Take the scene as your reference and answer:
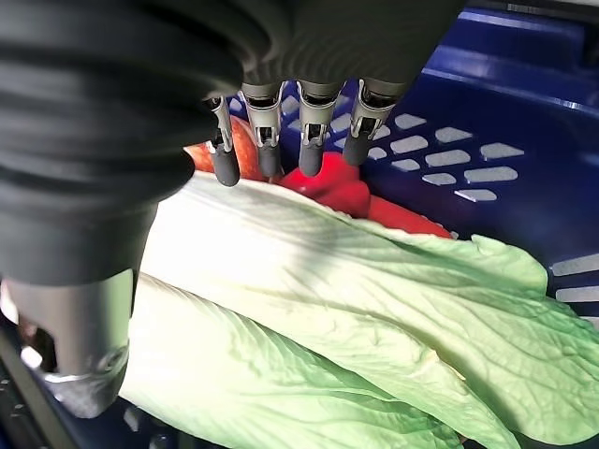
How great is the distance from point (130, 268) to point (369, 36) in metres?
0.08

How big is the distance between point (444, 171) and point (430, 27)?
0.614 ft

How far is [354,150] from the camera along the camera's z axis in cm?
16.2

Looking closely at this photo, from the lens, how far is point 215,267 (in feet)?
0.67

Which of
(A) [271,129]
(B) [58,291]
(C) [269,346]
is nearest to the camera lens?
(B) [58,291]

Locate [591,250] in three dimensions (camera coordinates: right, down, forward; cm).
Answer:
(18.0, 0.7, 17.0)

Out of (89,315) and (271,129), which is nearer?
(89,315)

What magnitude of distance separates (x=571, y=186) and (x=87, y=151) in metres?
0.23

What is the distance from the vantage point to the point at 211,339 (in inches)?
7.77

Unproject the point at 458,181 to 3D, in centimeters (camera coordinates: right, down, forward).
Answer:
(13.7, -4.4, 23.3)

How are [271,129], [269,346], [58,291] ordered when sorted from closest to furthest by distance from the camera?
[58,291] → [271,129] → [269,346]

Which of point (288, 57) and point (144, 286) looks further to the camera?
point (144, 286)

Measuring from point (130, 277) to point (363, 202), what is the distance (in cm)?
25.0

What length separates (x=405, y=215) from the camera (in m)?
0.28

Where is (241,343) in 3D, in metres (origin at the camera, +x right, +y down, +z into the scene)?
(-0.028, 0.070, 0.194)

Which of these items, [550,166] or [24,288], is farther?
[550,166]

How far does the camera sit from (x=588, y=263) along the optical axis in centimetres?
17.3

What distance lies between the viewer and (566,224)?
0.18 meters

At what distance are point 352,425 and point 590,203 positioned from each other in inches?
7.36

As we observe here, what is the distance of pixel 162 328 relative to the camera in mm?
205

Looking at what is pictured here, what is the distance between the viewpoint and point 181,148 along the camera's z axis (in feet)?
0.19

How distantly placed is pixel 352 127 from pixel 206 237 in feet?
0.40

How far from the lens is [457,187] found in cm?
23.7
